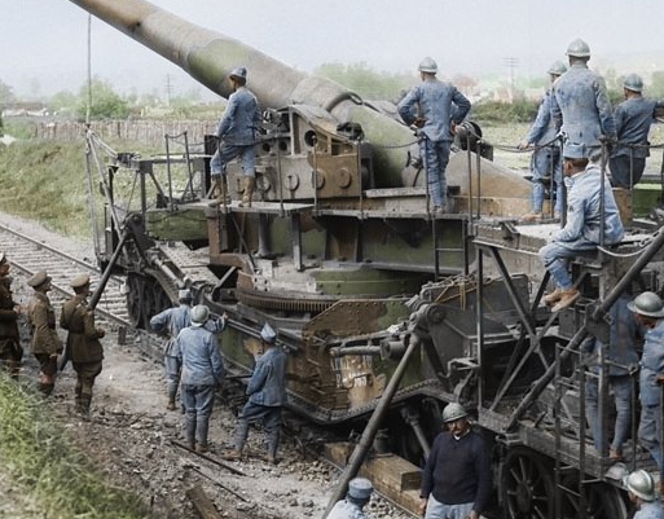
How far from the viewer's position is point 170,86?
36.2m

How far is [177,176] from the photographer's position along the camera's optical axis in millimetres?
28354

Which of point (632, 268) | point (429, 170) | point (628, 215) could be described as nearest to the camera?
point (632, 268)

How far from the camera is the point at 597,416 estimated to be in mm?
8433

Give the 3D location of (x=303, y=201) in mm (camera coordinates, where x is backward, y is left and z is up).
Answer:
(-12694, 269, 545)

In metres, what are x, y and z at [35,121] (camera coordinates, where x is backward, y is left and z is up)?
(-37.23, 8.19, 3.82)

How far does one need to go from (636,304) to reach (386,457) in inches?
143

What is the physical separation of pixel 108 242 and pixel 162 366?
2819 mm

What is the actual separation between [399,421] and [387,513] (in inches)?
50.9

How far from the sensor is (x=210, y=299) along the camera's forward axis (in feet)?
44.9

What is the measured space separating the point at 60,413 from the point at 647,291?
16.8ft

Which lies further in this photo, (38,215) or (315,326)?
(38,215)

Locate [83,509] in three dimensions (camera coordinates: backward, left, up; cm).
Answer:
(-692, 129, -130)

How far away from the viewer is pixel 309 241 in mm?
13014

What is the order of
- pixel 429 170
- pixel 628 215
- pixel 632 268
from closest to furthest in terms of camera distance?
pixel 632 268 → pixel 628 215 → pixel 429 170

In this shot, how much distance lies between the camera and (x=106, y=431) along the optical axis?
11327mm

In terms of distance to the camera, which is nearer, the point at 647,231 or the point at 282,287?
the point at 647,231

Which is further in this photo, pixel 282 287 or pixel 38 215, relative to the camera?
pixel 38 215

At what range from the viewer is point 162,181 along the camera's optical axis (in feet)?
98.6

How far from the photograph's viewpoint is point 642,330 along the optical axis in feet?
28.1

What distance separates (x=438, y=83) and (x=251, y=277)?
2860 millimetres

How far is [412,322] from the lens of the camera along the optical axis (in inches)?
406

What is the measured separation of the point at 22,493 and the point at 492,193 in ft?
19.3
